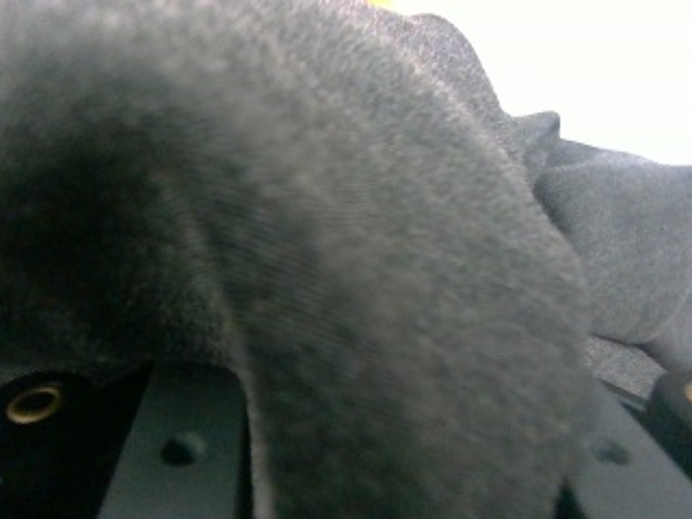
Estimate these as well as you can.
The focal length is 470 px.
Input: camera to the grey garment @ (x=299, y=269) distance pls
Use cm.
Output: 6.7 centimeters
Input: Along the viewing direction, how far away is pixel (x=636, y=98), in cm?
Output: 33.7 centimeters
Input: Which sits further from the lens, pixel (x=606, y=120) or pixel (x=470, y=386)?
Output: pixel (x=606, y=120)
Input: Is it the case that pixel (x=634, y=117) lies farther from the camera than pixel (x=139, y=122)?
Output: yes
Input: I'd like the distance from the camera to pixel (x=180, y=135). Use cm.
Output: 6.8 centimeters
Input: From the camera, how far is pixel (x=649, y=44), in cm?
Output: 36.5 centimeters
Input: Estimate how far pixel (x=636, y=98) lies from the grey garment @ (x=299, y=269) in the physical scene. Use cm.
Output: 35.6 centimeters
